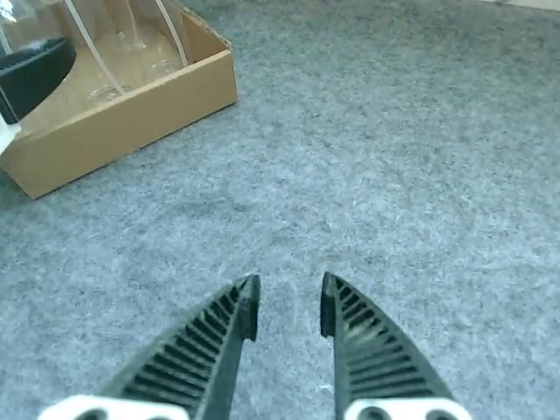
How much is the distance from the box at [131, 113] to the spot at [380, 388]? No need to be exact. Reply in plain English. A straight line from the box at [131, 113] to the spot at [380, 388] would be 9 inches long.
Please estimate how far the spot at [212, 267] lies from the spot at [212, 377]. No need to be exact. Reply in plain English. Going straight from the spot at [212, 267] to the spot at [212, 377] covers 5 inches.
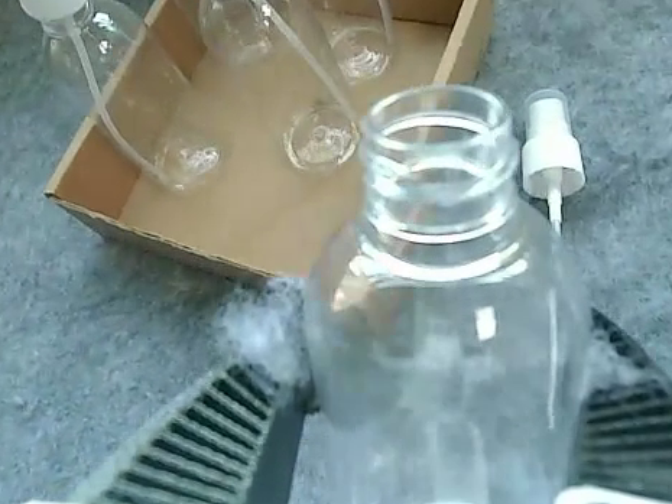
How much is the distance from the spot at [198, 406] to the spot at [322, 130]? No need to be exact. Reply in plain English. A straight line from the spot at [198, 406] to the spot at [322, 130] would be 8 inches long.
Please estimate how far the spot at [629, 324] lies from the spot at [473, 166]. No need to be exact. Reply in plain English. Going straight from the spot at [629, 324] to the spot at [473, 166] covers 6 inches.
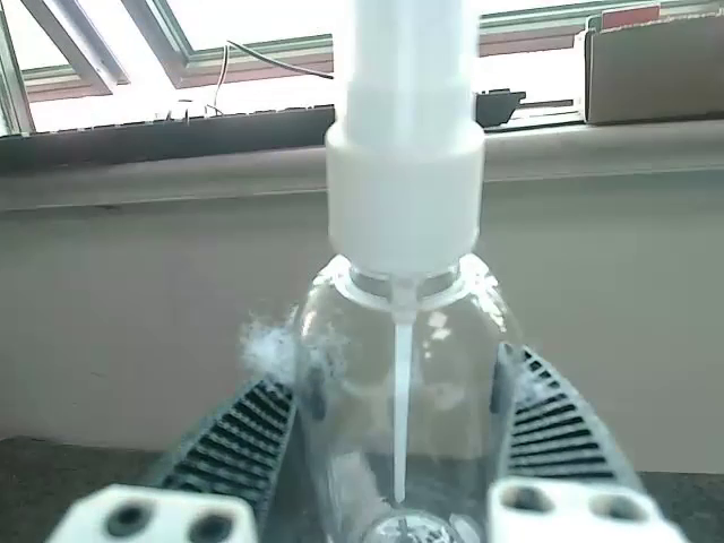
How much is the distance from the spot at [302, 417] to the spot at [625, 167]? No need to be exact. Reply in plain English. A straight line from the spot at [302, 417] to the spot at [625, 167] would be 11 inches long.
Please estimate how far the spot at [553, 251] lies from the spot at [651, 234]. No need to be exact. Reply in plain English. Going straight from the spot at [553, 251] to the spot at [651, 234] covers 2 inches.
